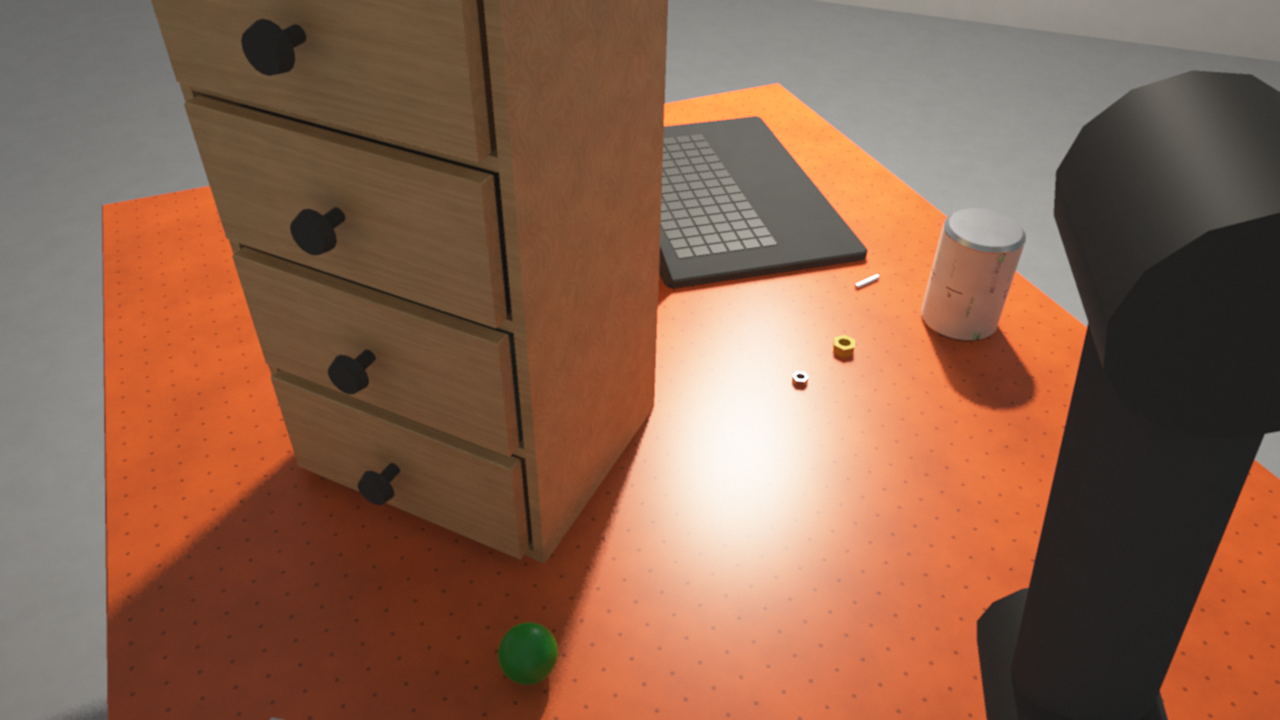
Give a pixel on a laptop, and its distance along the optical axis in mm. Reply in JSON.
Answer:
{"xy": [742, 207], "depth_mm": 1083}

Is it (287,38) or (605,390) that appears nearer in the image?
(287,38)

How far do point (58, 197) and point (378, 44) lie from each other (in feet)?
8.10

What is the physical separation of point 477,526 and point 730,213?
0.52 meters

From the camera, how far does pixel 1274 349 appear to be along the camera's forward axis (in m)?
0.26

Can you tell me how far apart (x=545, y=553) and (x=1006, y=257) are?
490 millimetres

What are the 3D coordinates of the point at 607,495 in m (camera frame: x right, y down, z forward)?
(-0.026, 0.109, 0.766)

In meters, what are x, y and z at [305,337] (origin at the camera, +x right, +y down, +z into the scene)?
(-0.232, -0.016, 0.656)

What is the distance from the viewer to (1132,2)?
3.33 m

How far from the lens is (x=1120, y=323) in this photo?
260 mm

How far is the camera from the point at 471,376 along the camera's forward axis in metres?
0.60

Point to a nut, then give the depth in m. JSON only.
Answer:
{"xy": [843, 346], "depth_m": 0.899}

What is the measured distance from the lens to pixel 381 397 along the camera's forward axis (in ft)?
2.16

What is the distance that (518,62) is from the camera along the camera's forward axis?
472 millimetres

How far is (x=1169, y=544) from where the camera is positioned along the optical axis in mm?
328

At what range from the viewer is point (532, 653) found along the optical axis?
0.61 m

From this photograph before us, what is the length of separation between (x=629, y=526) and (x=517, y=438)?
152mm

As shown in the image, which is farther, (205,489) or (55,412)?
(55,412)
